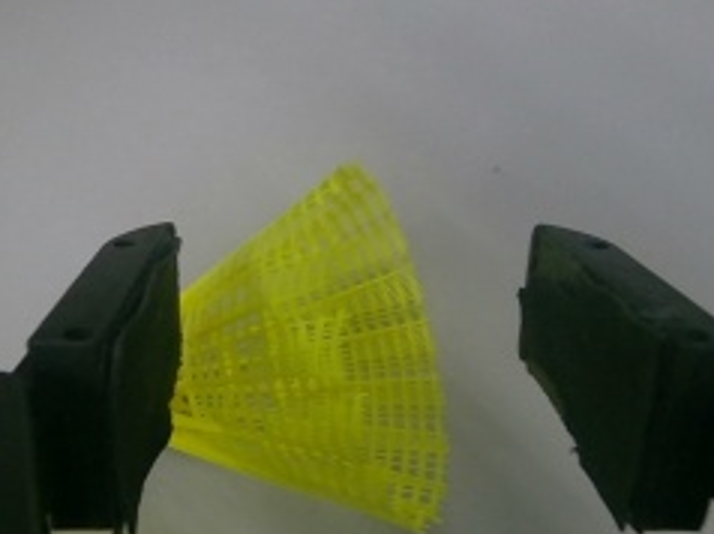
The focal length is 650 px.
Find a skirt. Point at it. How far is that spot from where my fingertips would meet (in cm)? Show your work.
Where the fingertips would meet: at (347, 265), depth ≈ 11.2 cm
Skirt: at (322, 349), depth ≈ 13.3 cm
Ahead = object depth - fingertip depth = 13.3 - 11.2 = 2.1 cm
Right of the fingertips ≈ -0.3 cm
Down from the fingertips ≈ 1.8 cm
Straight-line distance = sqrt(ahead^2 + right^2 + down^2) = sqrt(2.1^2 + (-0.3)^2 + 1.8^2) = 2.8 cm
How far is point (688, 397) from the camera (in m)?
0.07
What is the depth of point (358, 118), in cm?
17.0
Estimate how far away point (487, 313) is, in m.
0.15
